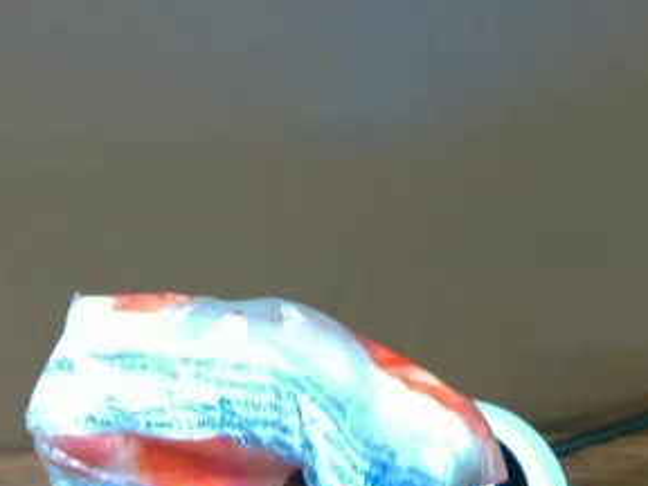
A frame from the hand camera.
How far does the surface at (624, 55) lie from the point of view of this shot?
17.8 cm

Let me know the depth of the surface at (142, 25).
20.0 cm

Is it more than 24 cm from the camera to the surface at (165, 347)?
no

